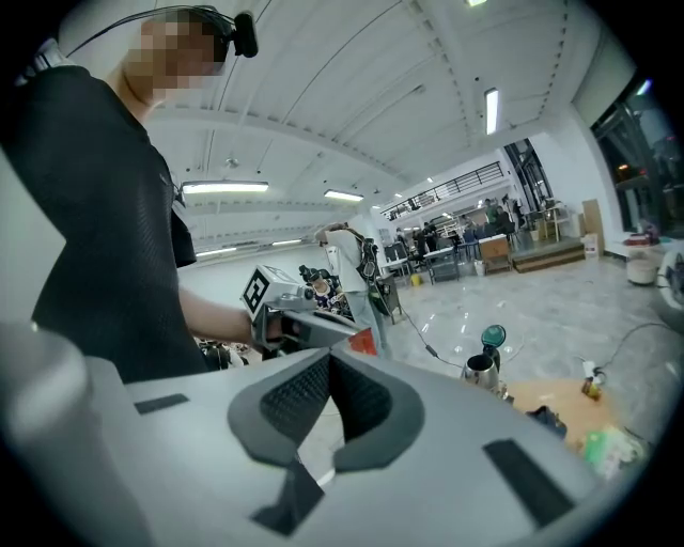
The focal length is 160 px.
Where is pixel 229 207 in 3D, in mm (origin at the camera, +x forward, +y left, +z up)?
(2677, 2022, 1277)

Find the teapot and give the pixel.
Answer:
[481, 371]

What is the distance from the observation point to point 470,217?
367.7cm

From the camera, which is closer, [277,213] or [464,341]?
[464,341]

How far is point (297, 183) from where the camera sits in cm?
279.6

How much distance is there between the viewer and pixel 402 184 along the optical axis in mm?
3822

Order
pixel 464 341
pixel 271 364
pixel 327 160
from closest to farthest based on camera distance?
pixel 271 364
pixel 464 341
pixel 327 160

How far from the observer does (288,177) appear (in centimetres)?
252.5

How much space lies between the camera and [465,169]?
3274mm

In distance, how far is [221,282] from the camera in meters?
4.25

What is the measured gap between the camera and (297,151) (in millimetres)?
1950

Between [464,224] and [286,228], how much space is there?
17.132 ft

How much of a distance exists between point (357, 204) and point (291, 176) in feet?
8.27

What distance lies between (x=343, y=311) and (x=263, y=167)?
2345 millimetres

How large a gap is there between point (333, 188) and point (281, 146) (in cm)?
175.9

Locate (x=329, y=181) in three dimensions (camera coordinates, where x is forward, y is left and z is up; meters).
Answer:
(3.031, 0.091, 1.894)

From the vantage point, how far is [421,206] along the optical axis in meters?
4.18

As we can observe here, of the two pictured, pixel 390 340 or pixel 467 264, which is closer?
pixel 390 340
